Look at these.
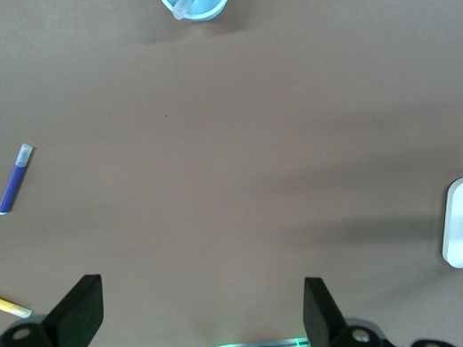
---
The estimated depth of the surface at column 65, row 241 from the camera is 60 centimetres.
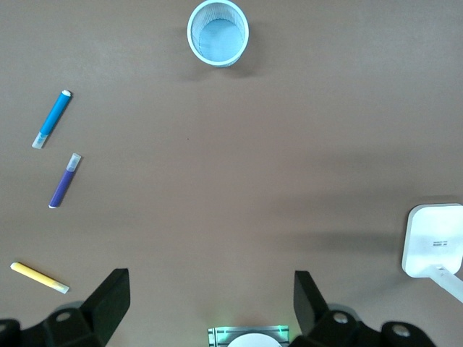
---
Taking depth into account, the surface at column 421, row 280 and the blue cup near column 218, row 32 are 68 centimetres apart.
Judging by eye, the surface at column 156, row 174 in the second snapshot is 57 centimetres from the camera.
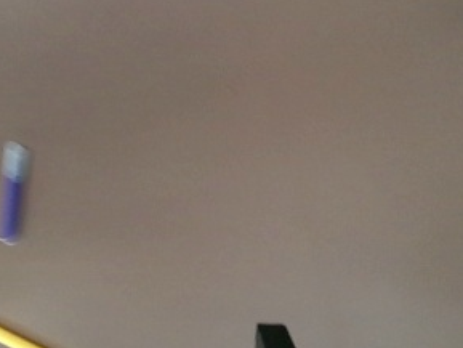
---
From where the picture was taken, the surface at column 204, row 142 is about 51 centimetres away.
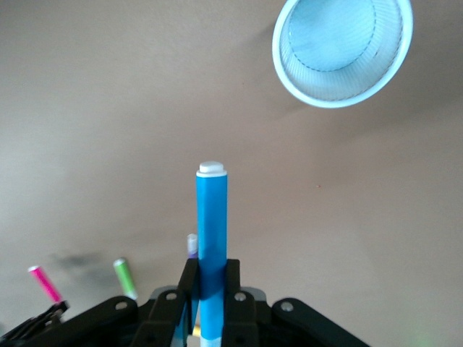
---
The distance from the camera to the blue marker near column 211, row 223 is 13 centimetres.
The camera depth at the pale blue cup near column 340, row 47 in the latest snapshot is 27 centimetres.
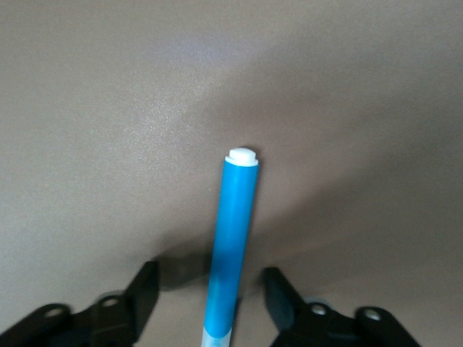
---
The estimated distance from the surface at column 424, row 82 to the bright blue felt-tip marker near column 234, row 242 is 11 centimetres.
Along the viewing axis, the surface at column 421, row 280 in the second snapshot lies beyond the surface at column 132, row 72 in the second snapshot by 11 centimetres.
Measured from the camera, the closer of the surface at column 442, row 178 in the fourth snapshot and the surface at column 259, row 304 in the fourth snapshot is the surface at column 259, row 304 in the fourth snapshot.
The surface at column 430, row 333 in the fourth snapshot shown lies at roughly 47 centimetres from the camera.
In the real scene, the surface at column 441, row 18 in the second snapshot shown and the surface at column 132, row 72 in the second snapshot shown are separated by 56 centimetres, point to point.
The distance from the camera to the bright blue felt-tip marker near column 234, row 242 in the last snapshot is 13 centimetres.
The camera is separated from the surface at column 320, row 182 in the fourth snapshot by 36 centimetres.
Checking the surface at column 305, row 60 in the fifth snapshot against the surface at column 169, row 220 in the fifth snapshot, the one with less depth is the surface at column 305, row 60 in the fifth snapshot.
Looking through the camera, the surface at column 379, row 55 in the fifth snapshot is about 12 centimetres away.
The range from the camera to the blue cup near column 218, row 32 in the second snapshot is 49 centimetres.
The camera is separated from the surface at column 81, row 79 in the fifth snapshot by 14 centimetres.
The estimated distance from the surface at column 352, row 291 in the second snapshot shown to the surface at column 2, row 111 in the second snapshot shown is 83 centimetres.
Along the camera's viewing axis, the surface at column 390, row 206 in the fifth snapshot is 13 centimetres out.
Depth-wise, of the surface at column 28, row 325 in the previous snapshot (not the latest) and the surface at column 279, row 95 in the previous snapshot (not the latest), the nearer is the surface at column 279, row 95 in the previous snapshot (not the latest).
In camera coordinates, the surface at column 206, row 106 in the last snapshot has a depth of 13 centimetres.
